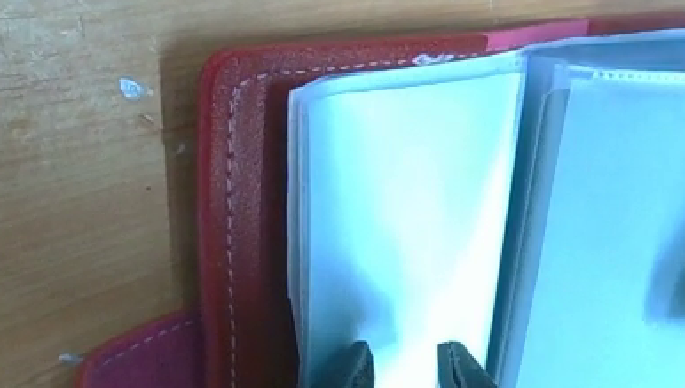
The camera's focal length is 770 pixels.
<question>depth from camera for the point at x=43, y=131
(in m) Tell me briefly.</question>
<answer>Depth: 0.102 m.</answer>
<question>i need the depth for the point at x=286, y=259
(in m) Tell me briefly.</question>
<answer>About 0.130 m from the camera.</answer>
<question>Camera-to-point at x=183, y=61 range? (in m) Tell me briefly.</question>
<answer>The depth is 0.112 m.</answer>
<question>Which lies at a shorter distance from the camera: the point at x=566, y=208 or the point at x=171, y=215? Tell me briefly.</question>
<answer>The point at x=171, y=215, I think.</answer>
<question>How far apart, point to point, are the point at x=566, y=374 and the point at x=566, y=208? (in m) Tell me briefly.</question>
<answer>0.042 m</answer>
